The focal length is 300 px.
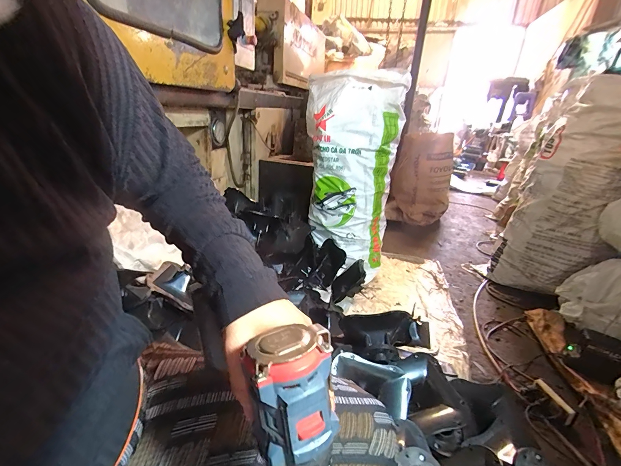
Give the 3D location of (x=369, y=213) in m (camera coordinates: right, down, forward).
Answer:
(0.256, -0.086, 1.293)

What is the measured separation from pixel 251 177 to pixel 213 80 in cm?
60.6

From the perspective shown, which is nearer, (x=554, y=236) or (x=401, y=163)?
(x=554, y=236)

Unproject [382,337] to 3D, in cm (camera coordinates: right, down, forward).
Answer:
(18.4, 26.7, 76.5)

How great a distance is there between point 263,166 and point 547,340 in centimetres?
151.8

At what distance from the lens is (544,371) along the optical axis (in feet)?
3.090

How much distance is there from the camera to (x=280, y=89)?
6.887 feet

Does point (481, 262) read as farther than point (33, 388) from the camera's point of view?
Yes

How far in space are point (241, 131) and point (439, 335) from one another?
134.6 centimetres

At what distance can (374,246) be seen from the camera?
1390mm

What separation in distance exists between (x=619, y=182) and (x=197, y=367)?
59.36 inches

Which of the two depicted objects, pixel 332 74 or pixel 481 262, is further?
pixel 481 262

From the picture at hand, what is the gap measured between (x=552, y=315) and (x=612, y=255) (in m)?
0.322

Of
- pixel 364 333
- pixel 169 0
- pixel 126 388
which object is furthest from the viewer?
pixel 169 0

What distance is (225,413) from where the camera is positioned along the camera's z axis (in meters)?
0.344

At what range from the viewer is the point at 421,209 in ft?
6.587

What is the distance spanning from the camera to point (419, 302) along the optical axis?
1252 mm

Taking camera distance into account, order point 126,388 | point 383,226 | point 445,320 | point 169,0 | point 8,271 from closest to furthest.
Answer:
point 8,271 < point 126,388 < point 169,0 < point 445,320 < point 383,226

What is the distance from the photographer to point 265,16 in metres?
2.019

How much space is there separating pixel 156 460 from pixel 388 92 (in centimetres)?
119.0

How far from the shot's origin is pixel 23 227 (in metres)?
0.155

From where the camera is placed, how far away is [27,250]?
15.6cm

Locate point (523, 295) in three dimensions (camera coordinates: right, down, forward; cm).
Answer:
(95.1, 27.9, 134.0)
